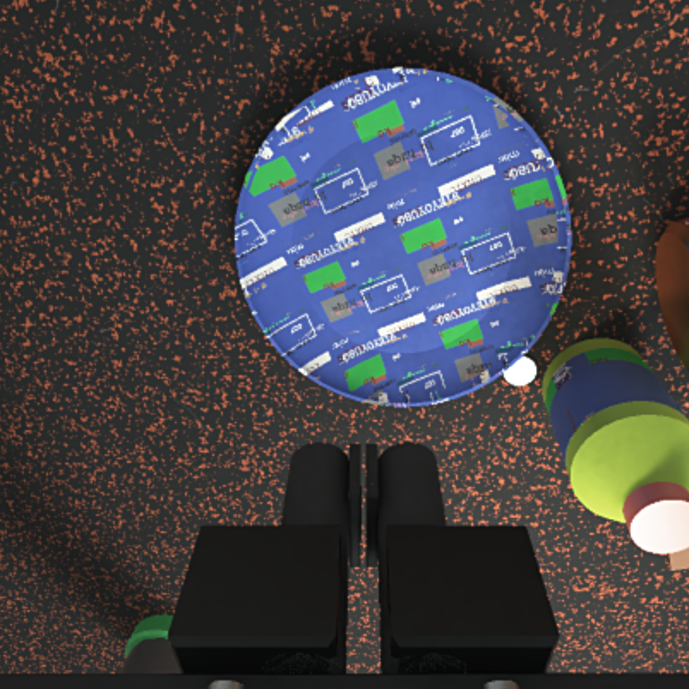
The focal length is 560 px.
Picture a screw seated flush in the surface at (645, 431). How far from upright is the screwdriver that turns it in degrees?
54°
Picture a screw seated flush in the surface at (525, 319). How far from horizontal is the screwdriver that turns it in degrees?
52°
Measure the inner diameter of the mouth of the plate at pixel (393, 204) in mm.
184 millimeters
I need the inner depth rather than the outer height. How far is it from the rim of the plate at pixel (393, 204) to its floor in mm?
20 millimeters
